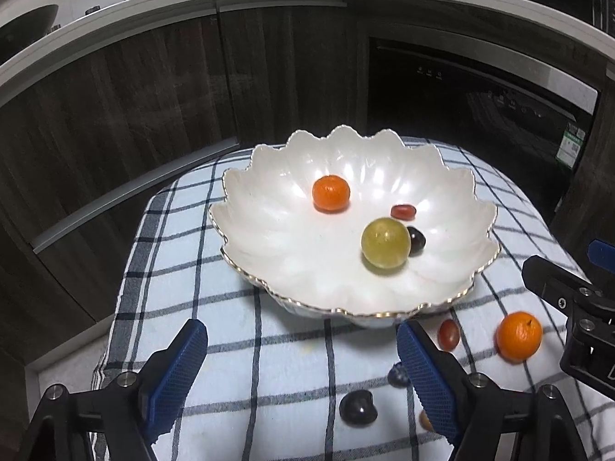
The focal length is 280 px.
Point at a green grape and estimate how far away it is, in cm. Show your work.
Position in the image: (384, 241)
Opposite edges: (386, 217), (386, 268)
Size in the image = 268 - 217 = 51 px
Actual size ~ 4.6 cm
Distance = focal length * actual size / size in the image = 280 * 4.6 / 51 = 25.3 cm
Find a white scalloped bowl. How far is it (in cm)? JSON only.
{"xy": [295, 251], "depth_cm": 29.0}
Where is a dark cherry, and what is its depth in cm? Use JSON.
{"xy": [356, 406], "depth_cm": 16.7}
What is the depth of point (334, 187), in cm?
31.1
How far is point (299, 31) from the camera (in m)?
0.526
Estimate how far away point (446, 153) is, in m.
0.425
